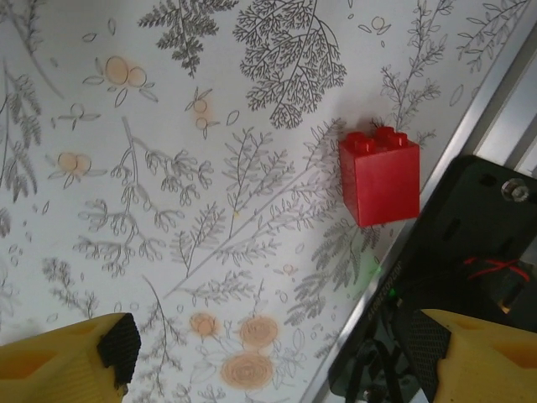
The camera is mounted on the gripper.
**Question:** Before approaching the lone red brick at 379,176, how far must I move horizontally and vertically to be lined up?
**Answer:** Right: 5.1cm, then up: 1.6cm

**Question:** How far forward of the tool tip is the lone red brick at 379,176, along the tool axis?
**Answer:** Approximately 7.6cm

